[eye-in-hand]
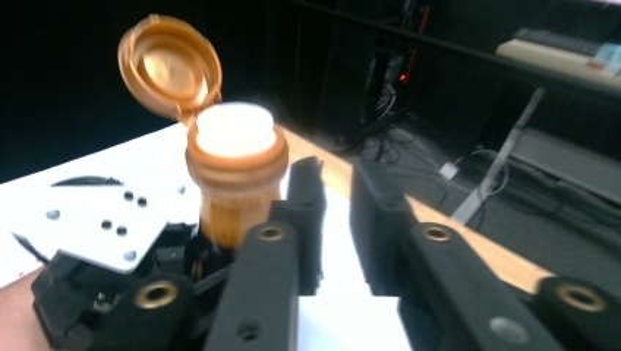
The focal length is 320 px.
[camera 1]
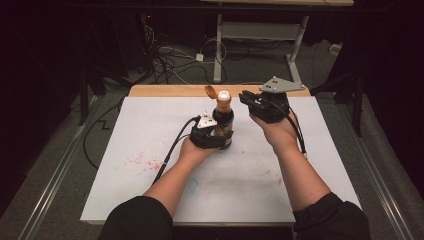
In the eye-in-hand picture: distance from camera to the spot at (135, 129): 103.7 cm
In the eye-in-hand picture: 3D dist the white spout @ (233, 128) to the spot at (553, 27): 182.4 cm
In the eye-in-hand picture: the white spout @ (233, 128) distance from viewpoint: 12.3 cm
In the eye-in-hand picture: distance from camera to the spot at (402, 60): 181.9 cm
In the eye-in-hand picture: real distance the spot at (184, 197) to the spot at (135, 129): 100.5 cm
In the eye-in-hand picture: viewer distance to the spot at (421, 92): 191.9 cm
